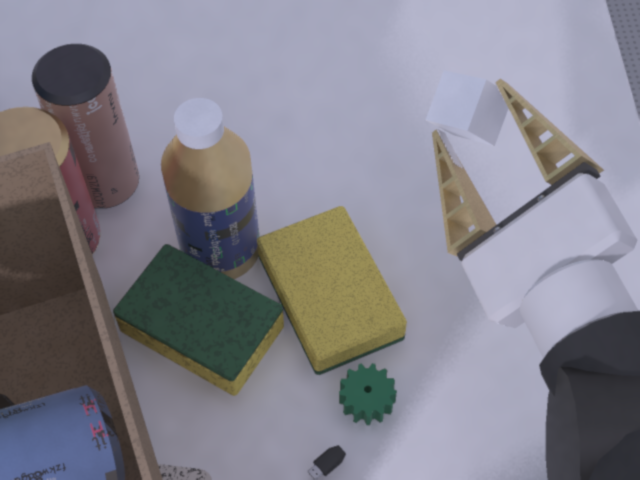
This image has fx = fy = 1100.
Along the viewing direction, how far away is the plug at x=327, y=462? Looks like 0.724 m.
How far does the camera sit from the point at x=123, y=435? The depth is 0.737 m.
So how far away from us is the can at x=89, y=119 in this picture? Looks like 0.740 m.
distance the sponge at x=331, y=290 and the can at x=89, y=119 It comes to 0.202 m.
depth of the sponge at x=331, y=290 Somewhere near 0.767 m.
Compute the depth of the gear at x=367, y=394 in camera coordinates. 0.737 m from the camera.
